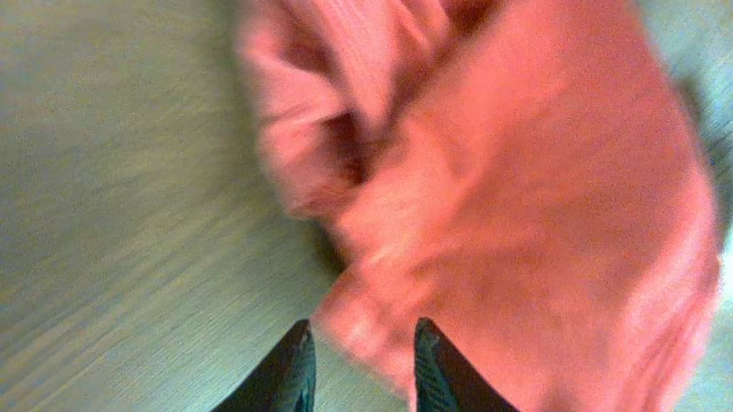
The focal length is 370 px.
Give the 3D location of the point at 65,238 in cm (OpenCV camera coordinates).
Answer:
(-11.9, 1.3, 14.5)

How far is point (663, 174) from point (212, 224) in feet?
0.796

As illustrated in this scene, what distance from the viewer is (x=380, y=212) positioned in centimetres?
16.4

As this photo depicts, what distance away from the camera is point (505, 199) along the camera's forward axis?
190mm

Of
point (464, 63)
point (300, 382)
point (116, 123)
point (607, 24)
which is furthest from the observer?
point (607, 24)

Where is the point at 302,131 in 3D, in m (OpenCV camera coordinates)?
(-0.027, -0.032, 0.156)

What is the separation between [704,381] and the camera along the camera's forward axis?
268mm

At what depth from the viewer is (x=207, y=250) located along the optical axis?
160mm

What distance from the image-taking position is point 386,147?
161mm

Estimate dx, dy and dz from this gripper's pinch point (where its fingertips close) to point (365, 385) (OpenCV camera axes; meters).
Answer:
(0.000, 0.059, 0.098)

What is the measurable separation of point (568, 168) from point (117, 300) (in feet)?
0.736

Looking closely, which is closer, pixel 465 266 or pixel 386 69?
pixel 386 69

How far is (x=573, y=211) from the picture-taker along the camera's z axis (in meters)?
0.202

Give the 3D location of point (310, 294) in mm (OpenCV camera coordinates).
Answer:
(-27, 42, 176)

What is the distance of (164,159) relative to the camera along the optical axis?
0.149 m

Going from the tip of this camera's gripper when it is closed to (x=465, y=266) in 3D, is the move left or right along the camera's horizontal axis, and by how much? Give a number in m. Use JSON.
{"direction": "right", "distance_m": 0.051}

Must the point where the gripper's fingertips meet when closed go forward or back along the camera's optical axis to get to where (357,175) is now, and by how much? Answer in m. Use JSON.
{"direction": "forward", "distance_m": 0.067}

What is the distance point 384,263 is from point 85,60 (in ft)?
0.472

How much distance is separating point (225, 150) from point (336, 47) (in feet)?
0.204

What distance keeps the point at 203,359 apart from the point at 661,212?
25.8cm

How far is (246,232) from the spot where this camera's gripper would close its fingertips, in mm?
88

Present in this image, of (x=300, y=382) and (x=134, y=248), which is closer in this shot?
(x=300, y=382)

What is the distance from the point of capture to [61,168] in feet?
0.461

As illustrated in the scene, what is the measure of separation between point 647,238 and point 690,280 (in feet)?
0.160

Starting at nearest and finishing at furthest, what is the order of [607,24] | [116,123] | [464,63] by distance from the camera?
[116,123]
[464,63]
[607,24]

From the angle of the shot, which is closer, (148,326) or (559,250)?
(148,326)

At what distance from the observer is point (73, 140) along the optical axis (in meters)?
0.140
